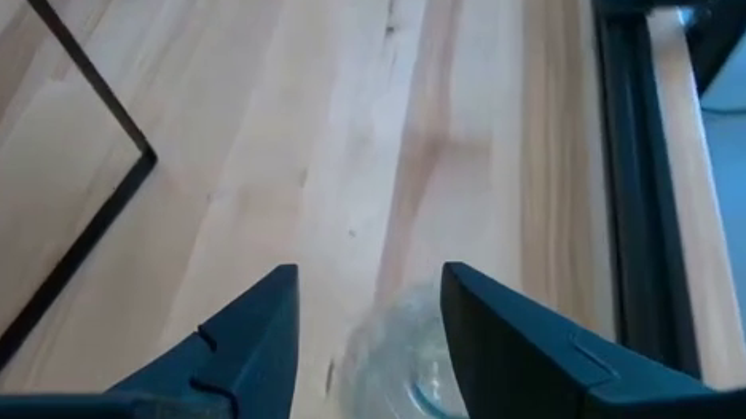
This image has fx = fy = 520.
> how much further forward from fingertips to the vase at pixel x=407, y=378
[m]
0.067 m.
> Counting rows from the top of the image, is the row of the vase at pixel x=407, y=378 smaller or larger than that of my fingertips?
Larger.
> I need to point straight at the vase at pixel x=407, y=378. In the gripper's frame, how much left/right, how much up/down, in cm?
Right 2.0 cm, then down 8.1 cm.
